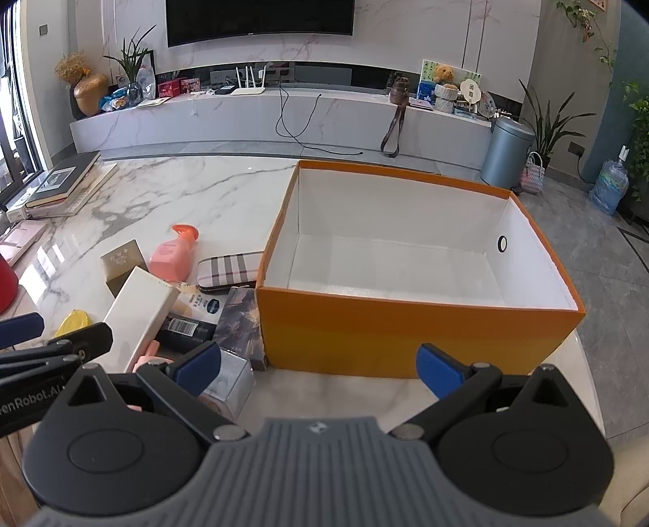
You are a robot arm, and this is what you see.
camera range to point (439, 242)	407 millimetres
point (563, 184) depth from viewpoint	1684 millimetres
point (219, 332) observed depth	280 millimetres
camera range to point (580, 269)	1020 millimetres
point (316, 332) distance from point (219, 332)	108 millimetres
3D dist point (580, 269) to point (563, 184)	1130 millimetres
